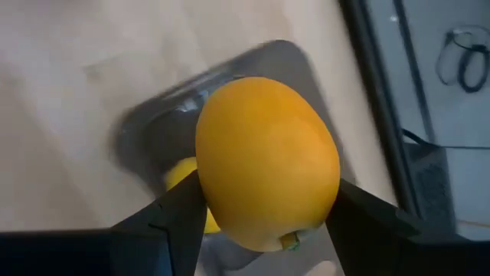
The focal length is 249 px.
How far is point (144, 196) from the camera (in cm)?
22.1
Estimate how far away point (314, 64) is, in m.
0.263
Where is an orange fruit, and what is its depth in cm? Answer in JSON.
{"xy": [268, 162], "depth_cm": 7.6}
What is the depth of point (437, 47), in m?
1.412
